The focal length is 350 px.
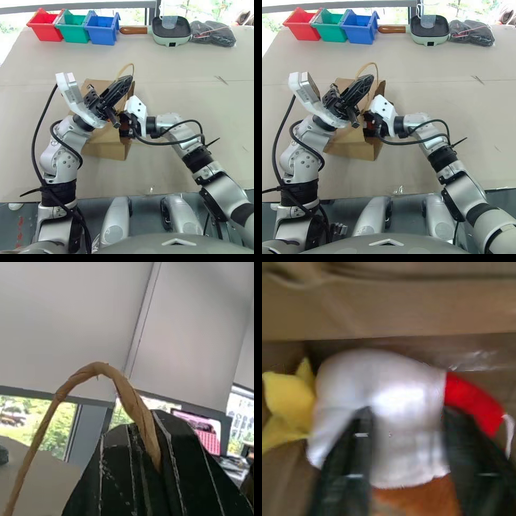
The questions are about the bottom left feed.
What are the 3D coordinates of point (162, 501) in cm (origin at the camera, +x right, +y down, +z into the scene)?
(0.6, 2.0, 6.2)

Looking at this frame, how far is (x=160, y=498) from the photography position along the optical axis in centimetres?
6.2

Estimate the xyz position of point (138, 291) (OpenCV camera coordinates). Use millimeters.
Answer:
(49, -408, 1508)

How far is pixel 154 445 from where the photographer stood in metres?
0.073

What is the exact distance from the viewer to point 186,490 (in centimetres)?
6.2

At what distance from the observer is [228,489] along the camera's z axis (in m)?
0.065

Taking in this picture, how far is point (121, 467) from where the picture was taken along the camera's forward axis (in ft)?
0.222

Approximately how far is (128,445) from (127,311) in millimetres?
1439

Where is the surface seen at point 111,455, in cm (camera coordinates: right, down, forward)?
(-0.3, 1.4, 7.1)

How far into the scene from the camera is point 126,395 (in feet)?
0.274

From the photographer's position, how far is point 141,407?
0.082m

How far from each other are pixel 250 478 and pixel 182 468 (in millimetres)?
1019

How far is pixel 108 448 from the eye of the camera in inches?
2.89

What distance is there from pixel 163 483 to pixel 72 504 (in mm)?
17

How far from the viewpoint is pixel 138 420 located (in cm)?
8.0
